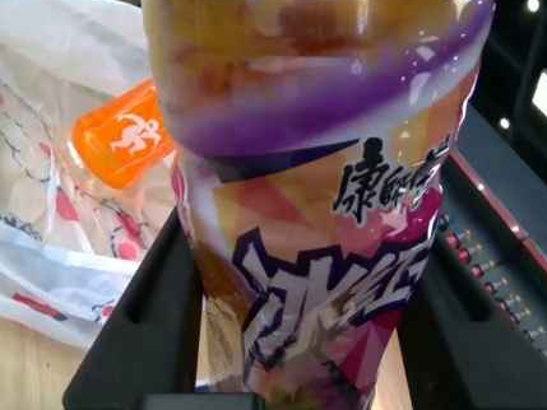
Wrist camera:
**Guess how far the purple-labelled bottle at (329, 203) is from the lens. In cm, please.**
About 7 cm from the camera.

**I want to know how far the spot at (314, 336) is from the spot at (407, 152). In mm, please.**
Just about 41 mm.

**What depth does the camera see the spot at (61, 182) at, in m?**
Looks like 0.29 m.

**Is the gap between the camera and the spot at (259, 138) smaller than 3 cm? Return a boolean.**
False

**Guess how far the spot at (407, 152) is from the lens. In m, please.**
Approximately 0.07 m.

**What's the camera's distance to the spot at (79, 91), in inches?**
Estimated at 15 in.

